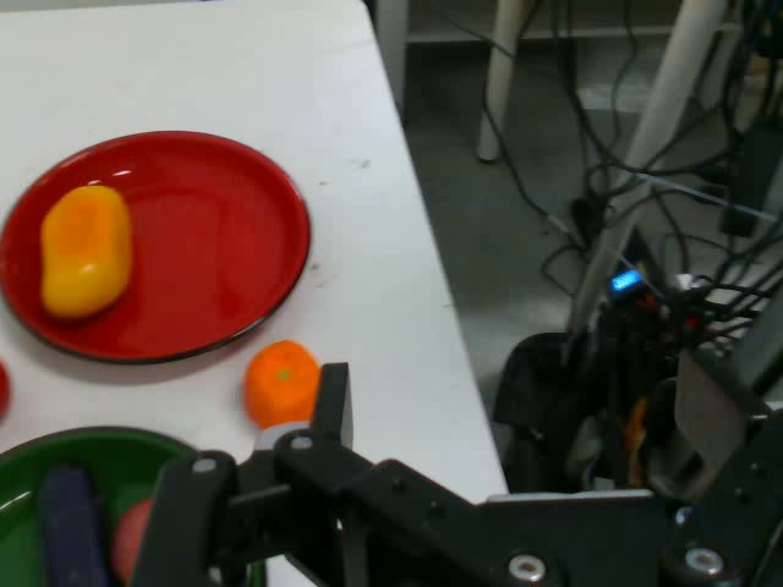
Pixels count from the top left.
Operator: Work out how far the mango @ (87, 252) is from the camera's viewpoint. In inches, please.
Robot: 22.0 inches
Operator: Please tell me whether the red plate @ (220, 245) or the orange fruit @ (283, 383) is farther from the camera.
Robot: the red plate
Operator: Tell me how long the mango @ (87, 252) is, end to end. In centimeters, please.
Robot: 10.6 centimeters
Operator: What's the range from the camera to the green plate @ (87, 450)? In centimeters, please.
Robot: 49.3 centimeters
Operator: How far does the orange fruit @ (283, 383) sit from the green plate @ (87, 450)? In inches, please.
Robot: 5.3 inches
